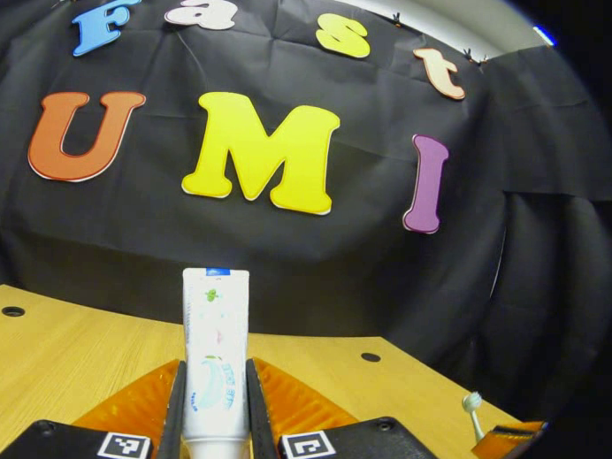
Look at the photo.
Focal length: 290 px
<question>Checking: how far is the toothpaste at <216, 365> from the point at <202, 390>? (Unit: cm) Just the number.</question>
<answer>1.5</answer>
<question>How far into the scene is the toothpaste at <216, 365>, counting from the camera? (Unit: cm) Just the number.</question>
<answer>10.6</answer>
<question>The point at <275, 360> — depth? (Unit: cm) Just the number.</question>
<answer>49.0</answer>
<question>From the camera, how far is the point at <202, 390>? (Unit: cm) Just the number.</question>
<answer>9.6</answer>
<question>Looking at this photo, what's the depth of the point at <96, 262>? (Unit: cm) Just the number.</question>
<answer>46.9</answer>
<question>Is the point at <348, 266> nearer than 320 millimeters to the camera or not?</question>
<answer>no</answer>
